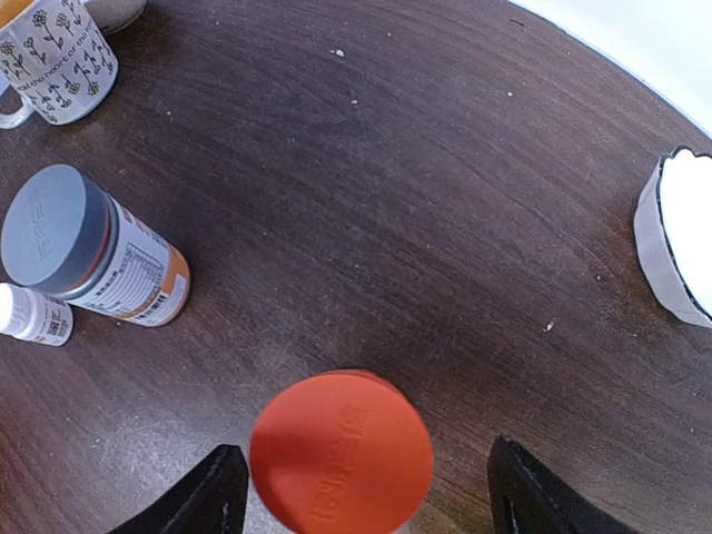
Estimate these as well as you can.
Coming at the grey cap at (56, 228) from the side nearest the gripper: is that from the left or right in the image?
right

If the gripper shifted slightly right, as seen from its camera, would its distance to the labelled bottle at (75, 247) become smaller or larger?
larger

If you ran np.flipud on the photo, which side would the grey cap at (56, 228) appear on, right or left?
left

